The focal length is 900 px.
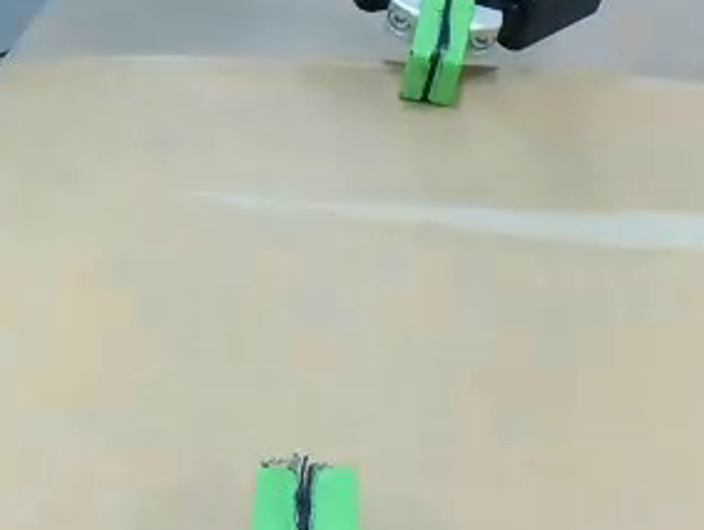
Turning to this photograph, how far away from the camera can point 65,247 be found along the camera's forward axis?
0.765 feet

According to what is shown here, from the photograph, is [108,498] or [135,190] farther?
[135,190]

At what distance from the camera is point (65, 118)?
0.948ft

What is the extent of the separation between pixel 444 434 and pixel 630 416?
43 millimetres

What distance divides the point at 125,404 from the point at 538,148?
0.161 metres

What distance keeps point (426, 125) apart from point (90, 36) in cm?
37.3

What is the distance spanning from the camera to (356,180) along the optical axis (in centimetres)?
26.5

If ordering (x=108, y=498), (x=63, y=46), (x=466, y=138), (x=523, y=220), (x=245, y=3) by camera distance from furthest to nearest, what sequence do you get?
(x=245, y=3)
(x=63, y=46)
(x=466, y=138)
(x=523, y=220)
(x=108, y=498)

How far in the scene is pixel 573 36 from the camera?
2.030ft

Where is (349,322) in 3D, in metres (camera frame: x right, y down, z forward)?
(0.000, 0.014, 0.215)

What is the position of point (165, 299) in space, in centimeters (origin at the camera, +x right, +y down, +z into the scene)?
(-4.6, 0.9, 21.8)

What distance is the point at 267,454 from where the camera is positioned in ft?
0.585

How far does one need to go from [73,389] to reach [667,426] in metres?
0.133

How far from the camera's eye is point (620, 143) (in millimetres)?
292

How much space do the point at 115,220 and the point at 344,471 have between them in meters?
0.133

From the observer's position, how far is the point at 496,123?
0.297 metres

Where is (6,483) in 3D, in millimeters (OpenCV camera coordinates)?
(-69, 45, 169)

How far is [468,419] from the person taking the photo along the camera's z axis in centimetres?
19.2

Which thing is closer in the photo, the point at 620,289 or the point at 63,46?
the point at 620,289

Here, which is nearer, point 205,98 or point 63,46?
point 205,98

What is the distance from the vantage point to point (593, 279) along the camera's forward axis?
233 mm

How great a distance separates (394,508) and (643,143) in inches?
6.86

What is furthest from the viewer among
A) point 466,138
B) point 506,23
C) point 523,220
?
point 506,23
